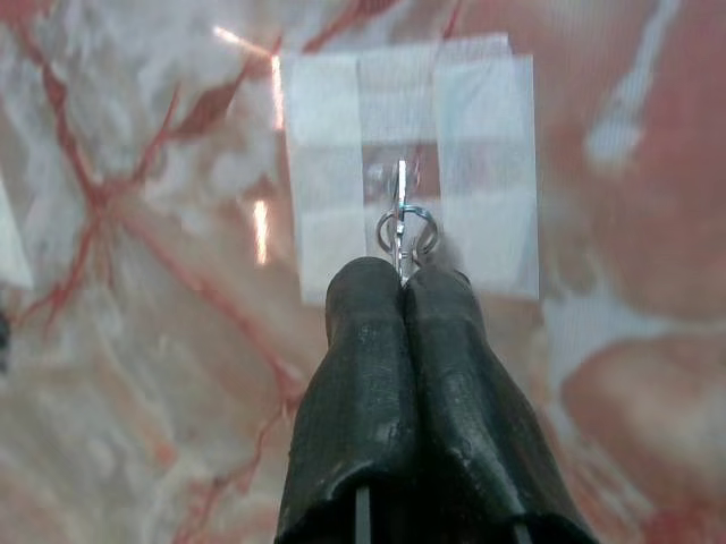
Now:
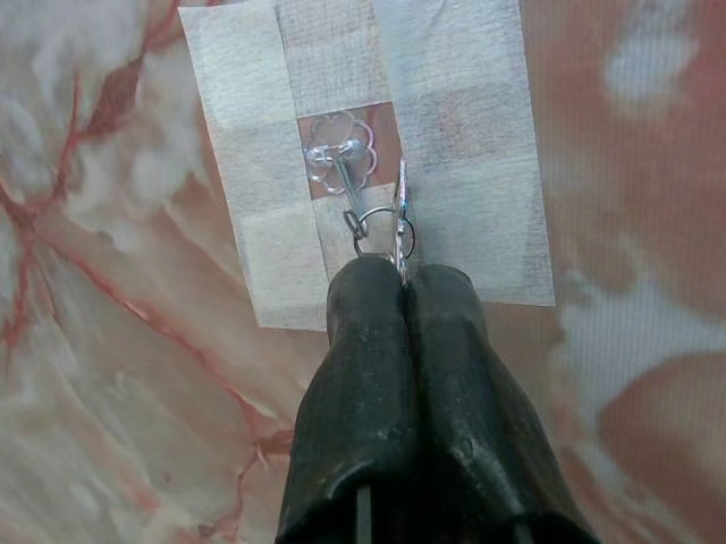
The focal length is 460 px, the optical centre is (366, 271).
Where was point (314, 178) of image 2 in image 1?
[369, 190]
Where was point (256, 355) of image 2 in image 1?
[296, 326]
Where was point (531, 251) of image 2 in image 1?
[525, 258]
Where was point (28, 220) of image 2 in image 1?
[103, 198]
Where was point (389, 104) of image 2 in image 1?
[434, 144]
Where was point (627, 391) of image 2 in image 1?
[584, 365]
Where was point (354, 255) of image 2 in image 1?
[392, 251]
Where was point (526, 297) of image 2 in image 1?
[518, 291]
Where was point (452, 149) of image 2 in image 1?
[476, 180]
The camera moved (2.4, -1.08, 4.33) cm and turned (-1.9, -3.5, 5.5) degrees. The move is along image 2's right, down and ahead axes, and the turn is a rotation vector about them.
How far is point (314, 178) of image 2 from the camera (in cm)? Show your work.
Match in image 1: (369, 190)
Lens distortion: small
Corrected for the turn = (369, 190) rotated by (1.9, 3.5, -5.5) degrees = (389, 173)
Shift in x = 389 - 314 = 75 px
Pixels from centre = 389 - 366 = 23 px
Depth = (focal length · move right - pixels from centre · move ahead) / shift = (460 · 2.4 - 23 · 4.33) / 75 = (1104 - 99.59) / 75 = 1004.41 / 75 = 13.4 cm
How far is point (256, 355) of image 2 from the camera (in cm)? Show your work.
Match in image 1: (296, 326)
Lens distortion: small
Corrected for the turn = (296, 326) rotated by (1.9, 3.5, -5.5) degrees = (329, 315)
Shift in x = 329 - 256 = 73 px
Pixels from centre = 329 - 366 = -37 px
Depth = (focal length · move right - pixels from centre · move ahead) / shift = (460 · 2.4 - (-37) · 4.33) / 73 = (1104 - (-160.21)) / 73 = 1264.21 / 73 = 17.3 cm
